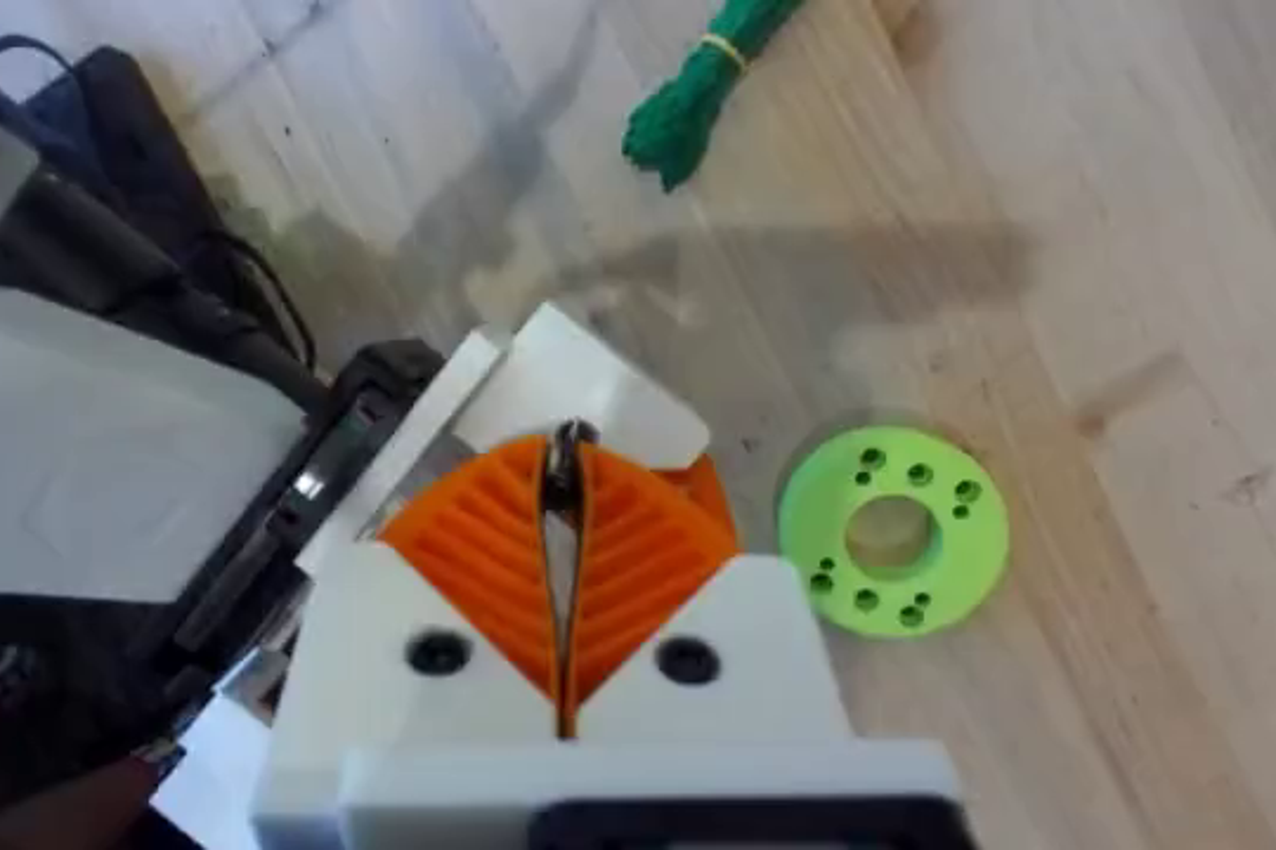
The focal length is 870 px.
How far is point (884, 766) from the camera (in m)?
0.107
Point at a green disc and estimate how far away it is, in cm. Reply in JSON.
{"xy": [901, 600], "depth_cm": 35.8}
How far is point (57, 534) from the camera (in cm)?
17.4
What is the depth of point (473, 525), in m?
0.167
